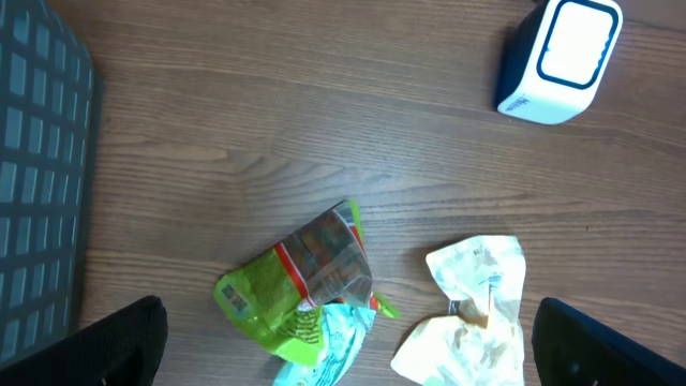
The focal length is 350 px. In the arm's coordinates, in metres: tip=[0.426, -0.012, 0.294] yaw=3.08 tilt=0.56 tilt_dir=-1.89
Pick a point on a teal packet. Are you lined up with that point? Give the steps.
Teal packet: pixel (346, 321)
Where the gripper would land: (301, 248)
Error right in the picture ≈ 0.044 m
Error up in the picture ≈ -0.069 m
Picture right, in the arm's axes = (cos(yaw), sin(yaw)) = (cos(3.08), sin(3.08)) = (-0.998, 0.062)
Picture up, in the arm's axes = (-sin(yaw), cos(yaw)) = (-0.062, -0.998)
Move = error right × picture right + error up × picture up = 0.044 × (-0.998, 0.062) + (-0.069) × (-0.062, -0.998) = (-0.040, 0.072) m
Target = tip + move = (0.426, -0.012) + (-0.040, 0.072) = (0.386, 0.060) m
Length of the move = √((-0.040)² + 0.072²) = 0.082 m
Lined up (within 0.02 m)? 0.082 ≥ 0.02, so no
